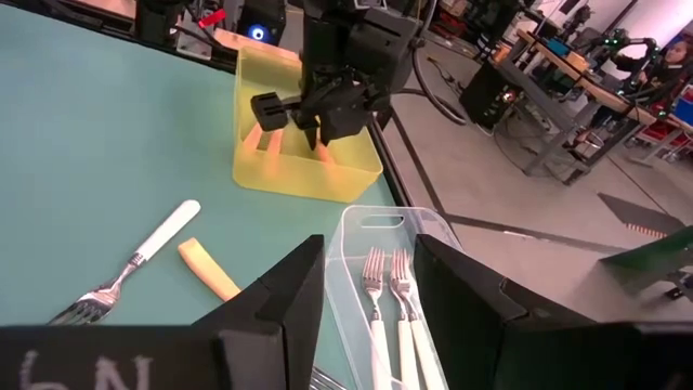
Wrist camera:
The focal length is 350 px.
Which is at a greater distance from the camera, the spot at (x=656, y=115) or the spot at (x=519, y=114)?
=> It would be the spot at (x=519, y=114).
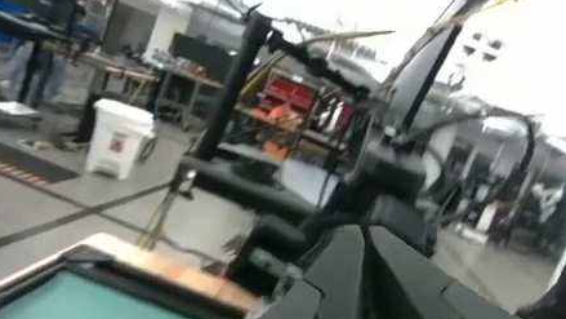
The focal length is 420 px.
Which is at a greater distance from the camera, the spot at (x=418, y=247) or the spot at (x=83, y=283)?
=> It would be the spot at (x=83, y=283).
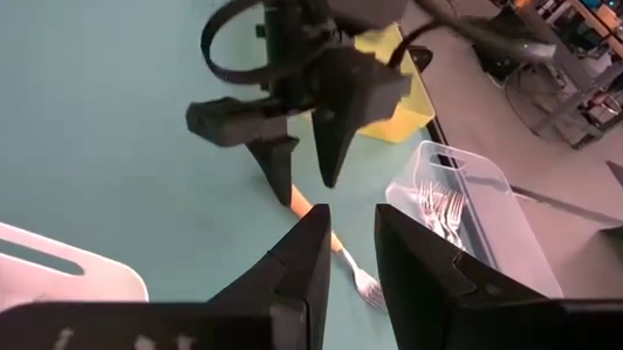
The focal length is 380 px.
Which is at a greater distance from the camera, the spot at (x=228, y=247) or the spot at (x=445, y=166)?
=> It would be the spot at (x=445, y=166).
